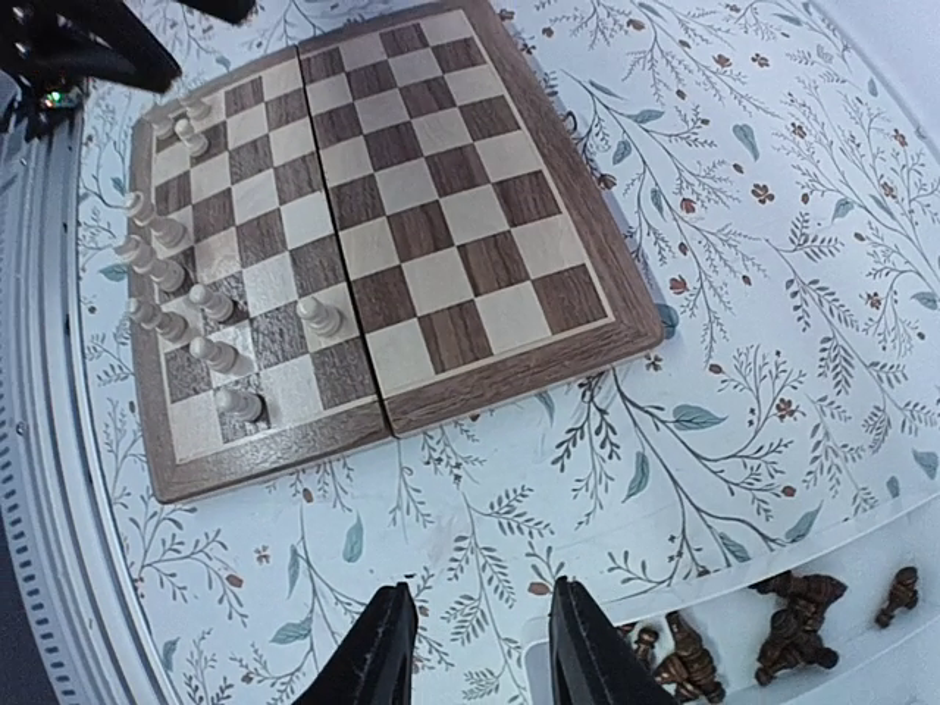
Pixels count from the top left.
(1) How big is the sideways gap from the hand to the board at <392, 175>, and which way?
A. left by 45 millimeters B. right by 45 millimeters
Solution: A
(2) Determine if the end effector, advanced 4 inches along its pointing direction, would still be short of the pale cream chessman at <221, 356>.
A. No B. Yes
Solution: B
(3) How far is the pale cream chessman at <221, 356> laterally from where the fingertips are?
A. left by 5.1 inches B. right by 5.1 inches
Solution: A
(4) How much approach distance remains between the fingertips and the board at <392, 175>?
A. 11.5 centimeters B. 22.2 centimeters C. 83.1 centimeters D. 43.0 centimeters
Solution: B
